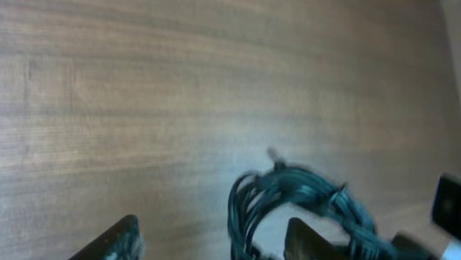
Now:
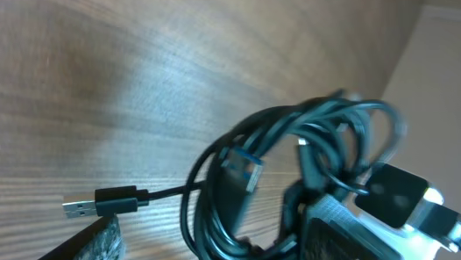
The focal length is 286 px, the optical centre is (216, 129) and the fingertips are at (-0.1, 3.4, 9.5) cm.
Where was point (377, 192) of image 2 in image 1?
[446, 209]
